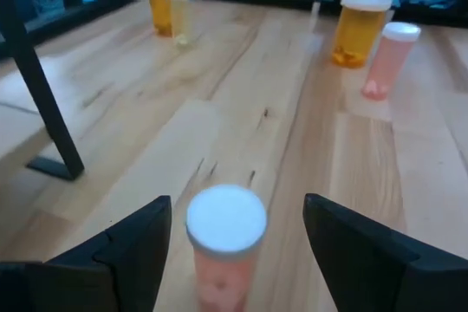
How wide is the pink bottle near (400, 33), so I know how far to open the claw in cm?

approximately 2.4 cm

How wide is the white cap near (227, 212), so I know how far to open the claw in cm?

approximately 2.5 cm

